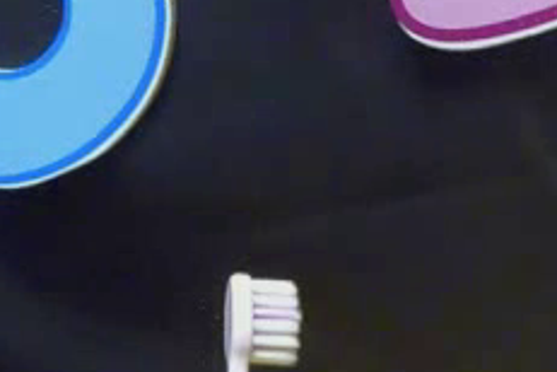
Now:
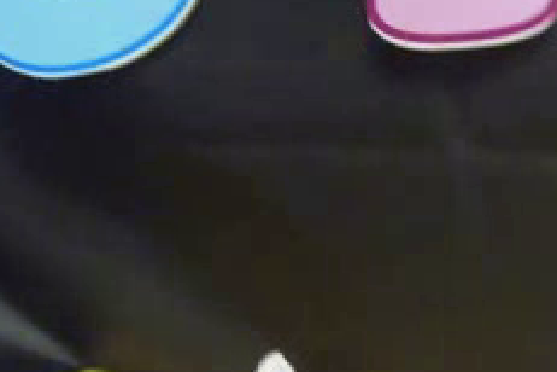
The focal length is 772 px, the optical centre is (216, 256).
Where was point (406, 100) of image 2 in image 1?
[474, 118]
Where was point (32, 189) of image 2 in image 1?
[49, 312]
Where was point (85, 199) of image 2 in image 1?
[113, 312]
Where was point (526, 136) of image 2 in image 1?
out of view
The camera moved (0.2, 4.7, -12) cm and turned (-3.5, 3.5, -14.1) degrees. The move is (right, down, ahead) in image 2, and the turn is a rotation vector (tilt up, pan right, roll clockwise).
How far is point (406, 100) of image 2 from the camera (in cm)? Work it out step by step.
In image 1: (474, 118)
Lens distortion: too large to triangulate
Depth by eye ≈ 48.0 cm
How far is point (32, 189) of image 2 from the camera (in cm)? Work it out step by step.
In image 1: (49, 312)
Lens distortion: too large to triangulate
Depth by eye ≈ 69.8 cm
